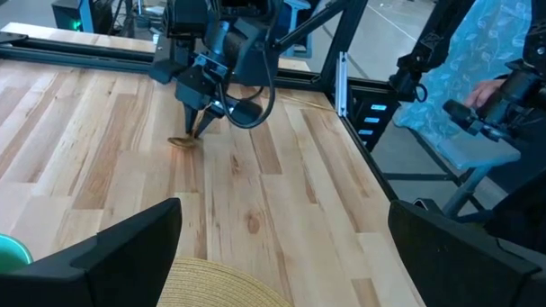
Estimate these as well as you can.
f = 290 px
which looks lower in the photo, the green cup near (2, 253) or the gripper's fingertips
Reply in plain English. The green cup near (2, 253) is lower in the photo.
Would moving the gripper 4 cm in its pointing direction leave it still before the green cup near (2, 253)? Yes
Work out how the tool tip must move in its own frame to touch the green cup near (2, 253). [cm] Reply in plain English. The gripper should go 21.0 cm to the left, 8.3 cm down and 8.6 cm forward.
